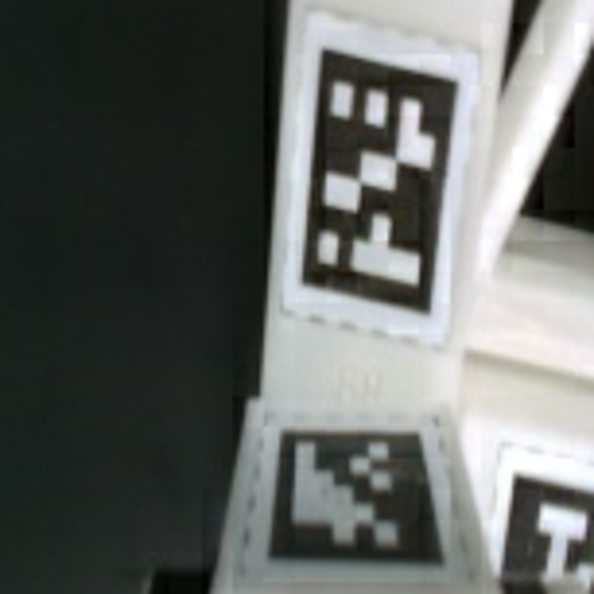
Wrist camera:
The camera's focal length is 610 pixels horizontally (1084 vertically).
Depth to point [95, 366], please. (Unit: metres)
Around 0.202 m.
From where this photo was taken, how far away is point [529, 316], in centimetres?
Around 11.0 cm.
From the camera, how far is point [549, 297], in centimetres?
Around 11.0 cm.
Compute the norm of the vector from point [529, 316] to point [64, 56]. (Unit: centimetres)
Around 14.2 cm.
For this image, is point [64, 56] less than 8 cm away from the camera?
No.
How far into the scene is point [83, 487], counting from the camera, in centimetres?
Around 20.9 cm.
